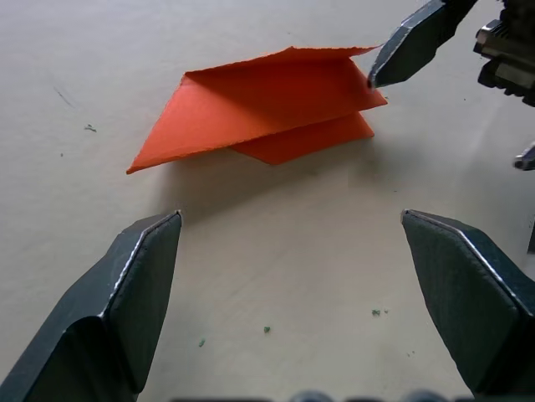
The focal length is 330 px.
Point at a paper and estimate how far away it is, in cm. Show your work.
Position in the image: (261, 98)
Edges: (239, 62), (262, 160)
Apparent span = √((262 − 239)² + (160 − 62)²) = 101 px
Physical span ≈ 4.8 cm
Depth = focal length × physical span ÷ apparent span = 330 × 4.8 ÷ 101 = 15.7 cm
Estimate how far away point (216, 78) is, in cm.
15.0
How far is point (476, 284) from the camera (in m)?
0.068
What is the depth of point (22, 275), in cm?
10.9
